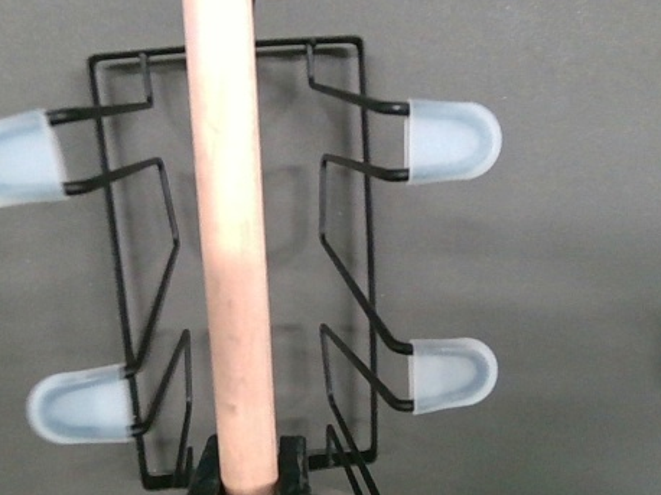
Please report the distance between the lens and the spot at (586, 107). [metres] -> Looks like 0.324 m.
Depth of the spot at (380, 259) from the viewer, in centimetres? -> 32.0 cm, roughly.
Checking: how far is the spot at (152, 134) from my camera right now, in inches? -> The spot at (152, 134) sits about 11.3 in away.
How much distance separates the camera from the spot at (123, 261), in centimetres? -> About 29.7 cm from the camera.
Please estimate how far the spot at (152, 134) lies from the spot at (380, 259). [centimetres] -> That's roughly 14.0 cm.
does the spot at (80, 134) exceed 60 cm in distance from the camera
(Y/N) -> N
